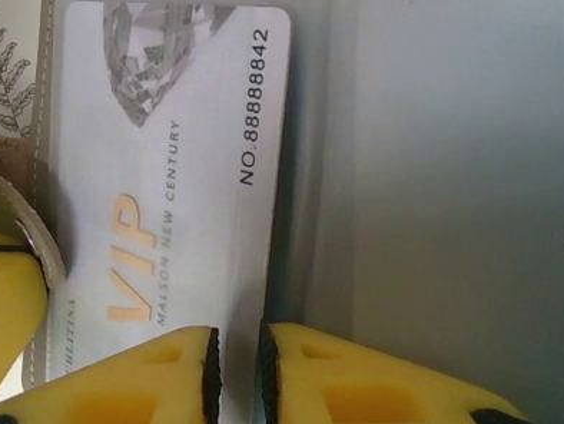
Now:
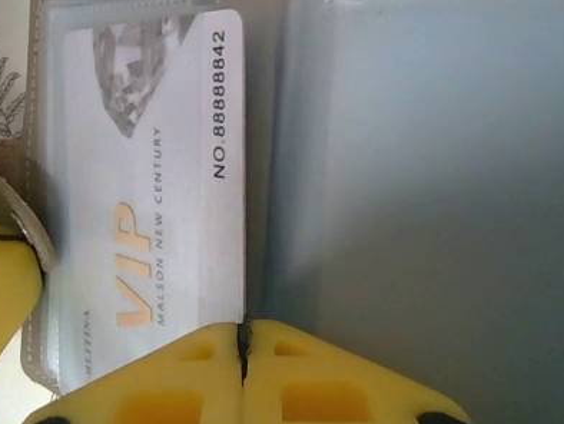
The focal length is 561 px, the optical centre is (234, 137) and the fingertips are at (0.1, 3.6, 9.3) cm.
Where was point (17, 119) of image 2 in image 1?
[26, 112]
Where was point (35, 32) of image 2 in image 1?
[47, 19]
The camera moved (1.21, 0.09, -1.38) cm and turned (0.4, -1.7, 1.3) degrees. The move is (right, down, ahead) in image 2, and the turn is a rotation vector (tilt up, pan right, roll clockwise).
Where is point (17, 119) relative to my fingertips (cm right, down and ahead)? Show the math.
Match in image 1: (26, 112)
Lens distortion: small
Corrected for the turn = (26, 112) rotated by (-0.4, 1.7, -1.3) degrees = (44, 121)
Parallax in x = 44 - 17 = 27 px
Pixels from centre = 44 - 234 = -190 px
Depth = (focal length * move right - pixels from centre * move ahead) / parallax = (561 * 1.21 - (-190) * (-1.38)) / 27 = (678.81 - 262.2) / 27 = 416.61 / 27 = 15.4 cm
Right of the camera = (x - centre x) * depth / focal length = (17 - 234) * 15.4 / 561 = -6.0 cm
Down from the camera = (y - centre y) * depth / focal length = (119 - 137) * 15.4 / 561 = -0.5 cm
From the fingertips = (right, down, depth) - fingertips = (-6.0, -0.5, 15.4) - (0.1, 3.6, 9.3) = (-6.1, -4.1, 6.1) cm
Between the fingers? no
